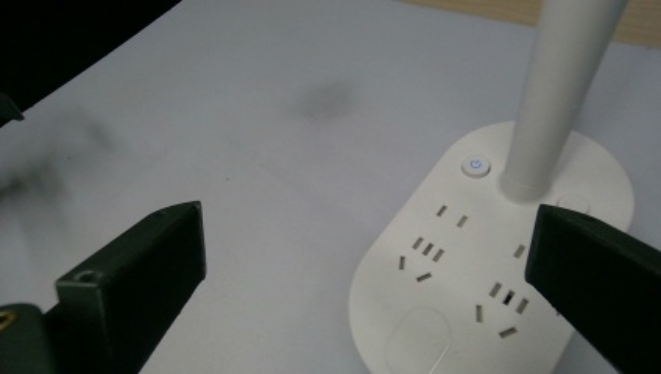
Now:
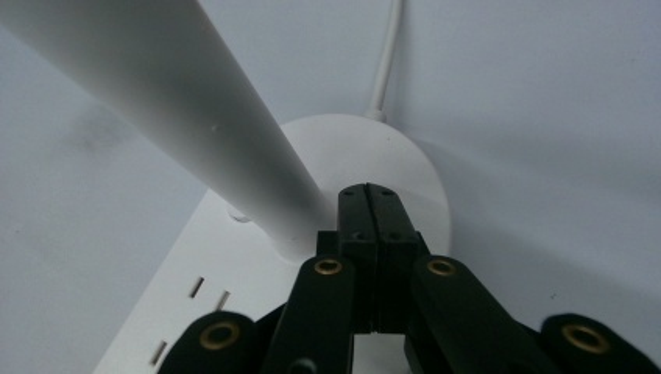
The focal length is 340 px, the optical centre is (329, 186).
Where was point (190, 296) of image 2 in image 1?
[438, 215]
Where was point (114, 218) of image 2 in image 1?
[339, 167]
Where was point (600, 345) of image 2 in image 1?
on the gripper
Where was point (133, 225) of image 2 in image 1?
[355, 174]
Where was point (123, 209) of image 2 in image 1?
[346, 162]
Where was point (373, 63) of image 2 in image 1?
hidden
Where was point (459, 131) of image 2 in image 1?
[625, 153]
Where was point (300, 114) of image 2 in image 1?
[491, 121]
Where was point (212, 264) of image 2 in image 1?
[452, 199]
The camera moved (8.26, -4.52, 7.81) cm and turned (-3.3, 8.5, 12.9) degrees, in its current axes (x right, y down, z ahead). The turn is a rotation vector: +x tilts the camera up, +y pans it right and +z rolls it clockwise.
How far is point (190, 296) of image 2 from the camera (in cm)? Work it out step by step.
Match in image 1: (438, 215)
Lens distortion: small
Corrected for the turn = (438, 215) rotated by (3.3, -8.5, -12.9) degrees = (386, 176)
Parallax in x = 386 − 190 = 196 px
Pixels from centre = 386 − 329 = 57 px
Depth = (focal length × move right − pixels from centre × move ahead) / parallax = (340 × 8.26 − 57 × 7.81) / 196 = (2808.4 − 445.17) / 196 = 2363.23 / 196 = 12.1 cm
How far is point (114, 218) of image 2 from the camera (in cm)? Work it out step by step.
Match in image 1: (339, 167)
Lens distortion: small
Corrected for the turn = (339, 167) rotated by (3.3, -8.5, -12.9) degrees = (282, 151)
Parallax in x = 282 − 114 = 168 px
Pixels from centre = 282 − 329 = -47 px
Depth = (focal length × move right − pixels from centre × move ahead) / parallax = (340 × 8.26 − (-47) × 7.81) / 168 = (2808.4 − (-367.07)) / 168 = 3175.47 / 168 = 18.9 cm
